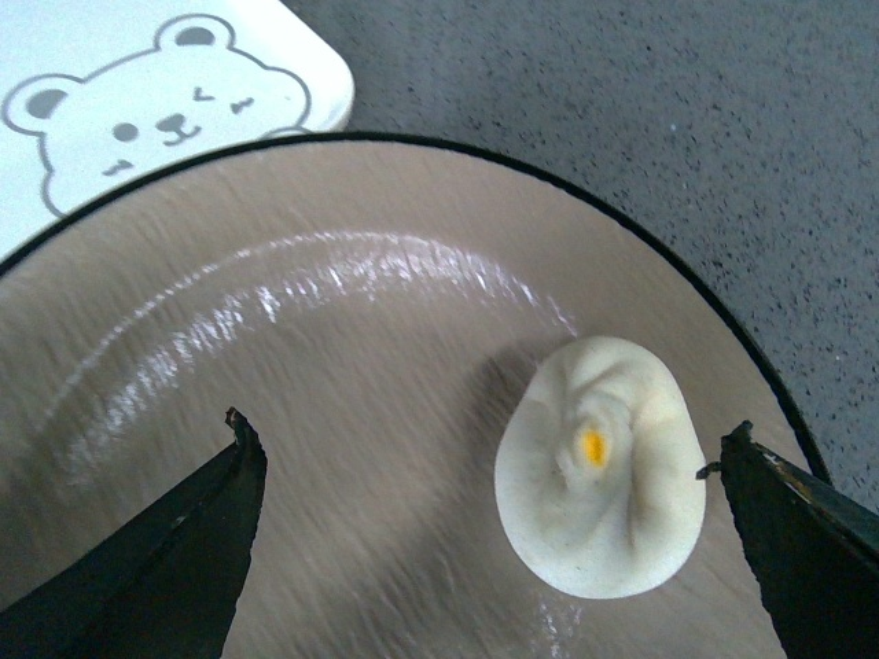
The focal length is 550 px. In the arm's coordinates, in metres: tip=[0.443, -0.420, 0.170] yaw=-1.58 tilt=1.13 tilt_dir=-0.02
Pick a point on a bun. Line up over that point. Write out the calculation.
Bun: at (599, 467)
Spot straight below the gripper: (464, 526)
Gap right in the picture: about 0.027 m
Gap up in the picture: about 0.006 m
Picture right, in the arm's axes = (cos(yaw), sin(yaw)) = (cos(-1.58), sin(-1.58)) = (-0.009, -1.000)
Picture up, in the arm's axes = (-sin(yaw), cos(yaw)) = (1.000, -0.009)
Move = gap right * picture right + gap up * picture up = 0.027 * (-0.009, -1.000) + 0.006 * (1.000, -0.009) = (0.006, -0.027) m
Goal = tip + move = (0.443, -0.420) + (0.006, -0.027) = (0.449, -0.447) m
Distance to move = sqrt(0.006^2 + (-0.027)^2) = 0.028 m
Already lined up (within 0.02 m)? 0.028 >= 0.02, so no
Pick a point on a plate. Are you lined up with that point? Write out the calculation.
Plate: at (344, 357)
Spot straight below the gripper: (464, 526)
Gap right in the picture: about -0.035 m
Gap up in the picture: about 0.046 m
Picture right, in the arm's axes = (cos(yaw), sin(yaw)) = (cos(-1.58), sin(-1.58)) = (-0.009, -1.000)
Picture up, in the arm's axes = (-sin(yaw), cos(yaw)) = (1.000, -0.009)
Move = gap right * picture right + gap up * picture up = -0.035 * (-0.009, -1.000) + 0.046 * (1.000, -0.009) = (0.046, 0.035) m
Goal = tip + move = (0.443, -0.420) + (0.046, 0.035) = (0.489, -0.385) m
Distance to move = sqrt(0.046^2 + 0.035^2) = 0.058 m
Lined up (within 0.02 m)? 0.058 >= 0.02, so no
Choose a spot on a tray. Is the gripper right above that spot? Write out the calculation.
Tray: at (139, 124)
Spot straight below the gripper: (464, 526)
Gap right in the picture: about -0.134 m
Gap up in the picture: about 0.162 m
Picture right, in the arm's axes = (cos(yaw), sin(yaw)) = (cos(-1.58), sin(-1.58)) = (-0.009, -1.000)
Picture up, in the arm's axes = (-sin(yaw), cos(yaw)) = (1.000, -0.009)
Move = gap right * picture right + gap up * picture up = -0.134 * (-0.009, -1.000) + 0.162 * (1.000, -0.009) = (0.163, 0.133) m
Goal = tip + move = (0.443, -0.420) + (0.163, 0.133) = (0.606, -0.287) m
Distance to move = sqrt(0.163^2 + 0.133^2) = 0.210 m
Lined up (within 0.02 m)? 0.210 >= 0.02, so no
